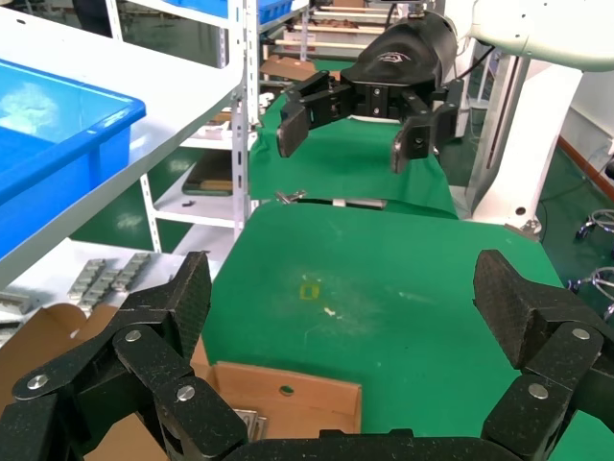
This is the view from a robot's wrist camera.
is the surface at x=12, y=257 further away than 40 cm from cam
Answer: no
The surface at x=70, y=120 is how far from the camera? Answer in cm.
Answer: 42.7 cm, roughly.
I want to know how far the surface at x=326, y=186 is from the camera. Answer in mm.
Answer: Somewhere near 1434 mm.
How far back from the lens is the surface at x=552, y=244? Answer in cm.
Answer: Around 229.5 cm.
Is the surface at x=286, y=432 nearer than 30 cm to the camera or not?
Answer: no
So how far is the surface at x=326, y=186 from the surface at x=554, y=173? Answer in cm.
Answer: About 246.3 cm.
